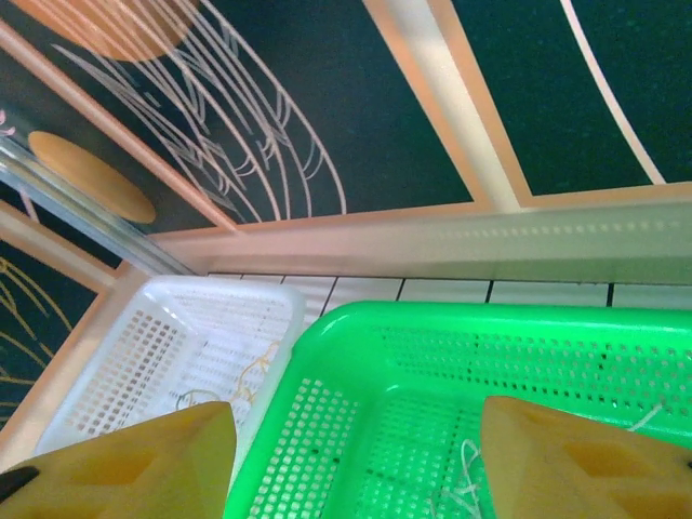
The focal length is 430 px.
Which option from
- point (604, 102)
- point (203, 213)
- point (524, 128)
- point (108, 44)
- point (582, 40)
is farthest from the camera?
point (203, 213)

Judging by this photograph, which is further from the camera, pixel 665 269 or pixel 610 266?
pixel 610 266

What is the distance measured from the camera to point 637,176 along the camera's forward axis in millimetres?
252

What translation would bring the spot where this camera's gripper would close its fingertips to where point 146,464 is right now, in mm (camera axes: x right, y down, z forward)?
(-34, -2, -24)

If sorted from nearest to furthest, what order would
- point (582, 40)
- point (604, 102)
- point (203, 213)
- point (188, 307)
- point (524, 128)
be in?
point (582, 40) < point (604, 102) < point (524, 128) < point (203, 213) < point (188, 307)

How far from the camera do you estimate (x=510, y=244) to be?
0.353 metres

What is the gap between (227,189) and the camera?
1.504 feet

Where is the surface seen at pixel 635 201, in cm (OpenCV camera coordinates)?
(18.3, -3.9, 26.7)

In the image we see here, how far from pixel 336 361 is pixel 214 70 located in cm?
24.8

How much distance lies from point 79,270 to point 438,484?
608 millimetres

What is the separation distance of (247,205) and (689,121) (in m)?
0.384

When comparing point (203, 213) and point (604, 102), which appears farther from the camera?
point (203, 213)

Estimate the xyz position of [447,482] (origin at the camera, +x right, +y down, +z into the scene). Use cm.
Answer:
(7.8, 16.9, 32.7)

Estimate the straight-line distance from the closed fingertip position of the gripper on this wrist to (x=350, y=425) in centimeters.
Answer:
30.9

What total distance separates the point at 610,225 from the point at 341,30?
219mm

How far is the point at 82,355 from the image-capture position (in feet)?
2.173

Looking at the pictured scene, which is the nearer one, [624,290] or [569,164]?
[569,164]

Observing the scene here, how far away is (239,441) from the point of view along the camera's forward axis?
334mm

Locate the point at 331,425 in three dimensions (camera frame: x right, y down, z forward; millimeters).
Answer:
(-12, 141, 371)

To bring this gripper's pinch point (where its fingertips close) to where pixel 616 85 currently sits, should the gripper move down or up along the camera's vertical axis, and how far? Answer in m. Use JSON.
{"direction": "up", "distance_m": 0.123}

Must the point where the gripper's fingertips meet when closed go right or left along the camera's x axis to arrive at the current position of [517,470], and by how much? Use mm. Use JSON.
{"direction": "right", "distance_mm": 28}

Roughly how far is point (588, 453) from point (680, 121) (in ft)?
0.721

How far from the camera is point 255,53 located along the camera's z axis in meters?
0.281

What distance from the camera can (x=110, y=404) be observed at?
0.567 metres

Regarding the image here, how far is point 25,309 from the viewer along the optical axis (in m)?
0.607

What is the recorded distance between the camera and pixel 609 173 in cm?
25.7

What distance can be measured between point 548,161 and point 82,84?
1.320 feet
